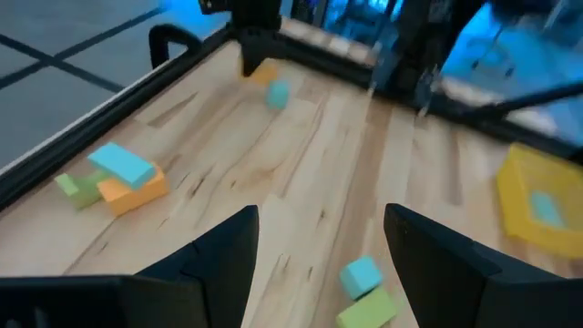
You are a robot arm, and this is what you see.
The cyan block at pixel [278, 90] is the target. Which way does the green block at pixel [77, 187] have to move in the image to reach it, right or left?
right

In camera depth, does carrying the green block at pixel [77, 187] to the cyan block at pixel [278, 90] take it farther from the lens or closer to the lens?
farther

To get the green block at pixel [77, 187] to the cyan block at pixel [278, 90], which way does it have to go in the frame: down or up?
up

